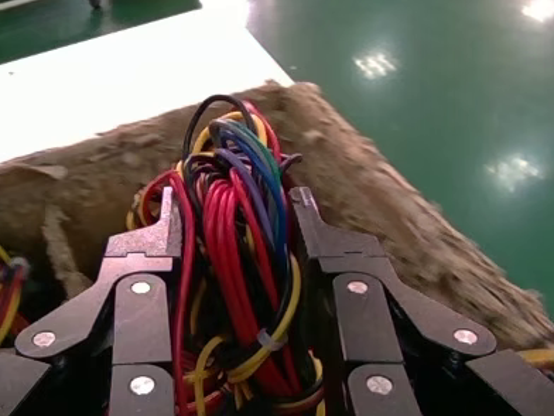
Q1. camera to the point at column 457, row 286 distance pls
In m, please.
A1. Approximately 0.168 meters

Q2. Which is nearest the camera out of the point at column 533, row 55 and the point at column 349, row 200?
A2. The point at column 349, row 200

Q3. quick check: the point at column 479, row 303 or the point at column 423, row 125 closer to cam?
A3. The point at column 479, row 303

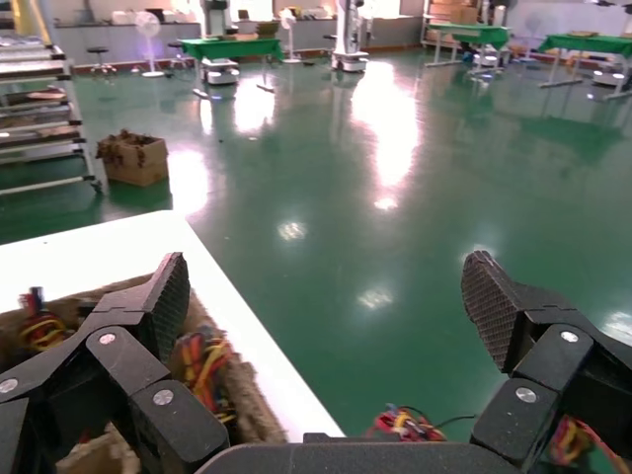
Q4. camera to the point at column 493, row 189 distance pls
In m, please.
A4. Approximately 3.315 meters

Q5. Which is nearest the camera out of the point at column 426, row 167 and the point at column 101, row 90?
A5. The point at column 426, row 167

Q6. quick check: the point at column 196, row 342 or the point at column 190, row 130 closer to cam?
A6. The point at column 196, row 342

